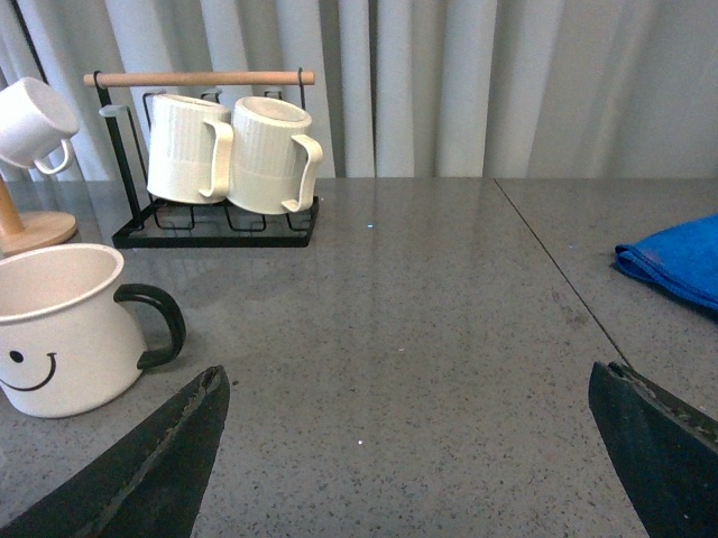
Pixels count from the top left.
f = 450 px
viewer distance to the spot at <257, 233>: 53.6 centimeters.
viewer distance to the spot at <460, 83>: 66.0 centimeters.
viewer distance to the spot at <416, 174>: 74.9 centimeters.
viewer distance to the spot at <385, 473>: 25.7 centimeters.
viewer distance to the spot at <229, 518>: 23.4 centimeters.
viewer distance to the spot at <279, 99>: 49.9 centimeters.
